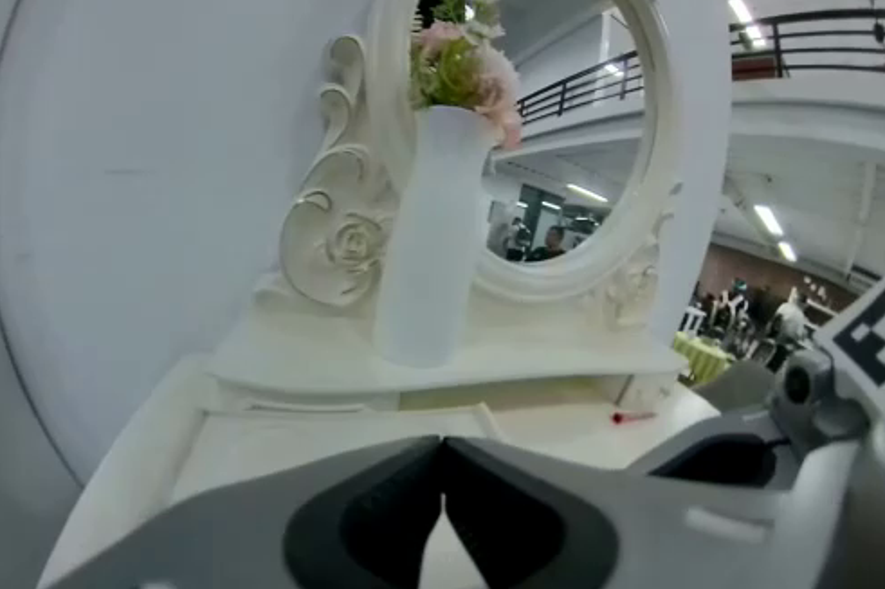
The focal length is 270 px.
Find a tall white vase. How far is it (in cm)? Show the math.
Pixel: (435, 244)
Edges: (393, 227), (481, 247)
Span in pixels = √((481 - 393)² + (247 - 227)²) = 90 px
Actual span ≈ 8.8 cm
Distance = focal length · actual span / span in pixels = 270 · 8.8 / 90 = 26.4 cm
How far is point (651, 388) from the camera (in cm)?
39.0
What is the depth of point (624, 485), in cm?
5.0
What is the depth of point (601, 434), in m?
0.335
